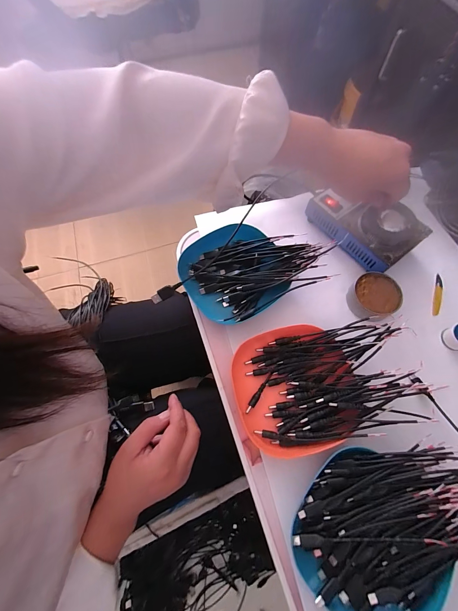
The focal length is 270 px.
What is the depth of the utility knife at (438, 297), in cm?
39.3
